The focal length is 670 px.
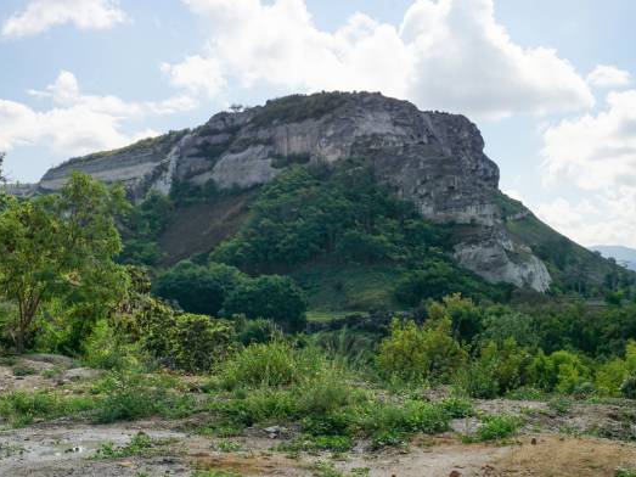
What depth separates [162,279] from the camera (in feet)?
245

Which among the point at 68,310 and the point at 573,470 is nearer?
the point at 573,470

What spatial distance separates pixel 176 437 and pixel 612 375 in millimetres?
19998

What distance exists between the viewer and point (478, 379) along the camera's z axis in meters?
11.3

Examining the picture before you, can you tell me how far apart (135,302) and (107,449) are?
2162 cm

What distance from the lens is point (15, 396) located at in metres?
9.34

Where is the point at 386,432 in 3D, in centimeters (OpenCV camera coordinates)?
(76, 218, 750)

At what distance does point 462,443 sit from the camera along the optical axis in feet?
23.9

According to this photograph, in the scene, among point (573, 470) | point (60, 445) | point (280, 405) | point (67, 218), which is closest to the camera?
point (573, 470)

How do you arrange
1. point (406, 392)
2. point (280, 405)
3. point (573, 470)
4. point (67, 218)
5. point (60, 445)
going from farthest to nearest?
point (67, 218), point (406, 392), point (280, 405), point (60, 445), point (573, 470)

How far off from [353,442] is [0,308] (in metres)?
12.7

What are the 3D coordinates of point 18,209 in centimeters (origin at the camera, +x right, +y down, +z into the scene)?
(-719, -69, 1597)

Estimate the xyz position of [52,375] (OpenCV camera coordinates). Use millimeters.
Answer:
(-4930, 2545, 12355)

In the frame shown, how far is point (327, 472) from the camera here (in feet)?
19.9

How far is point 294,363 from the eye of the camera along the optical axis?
10.0 meters

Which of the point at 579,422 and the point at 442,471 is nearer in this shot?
the point at 442,471

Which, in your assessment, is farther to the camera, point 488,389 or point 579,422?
point 488,389

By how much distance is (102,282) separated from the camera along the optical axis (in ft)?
51.7

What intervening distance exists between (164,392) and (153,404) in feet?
2.36

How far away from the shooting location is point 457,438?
7.49m

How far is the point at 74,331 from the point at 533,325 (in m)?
35.9

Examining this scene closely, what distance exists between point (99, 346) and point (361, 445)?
10.1 metres

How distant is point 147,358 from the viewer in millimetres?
15930
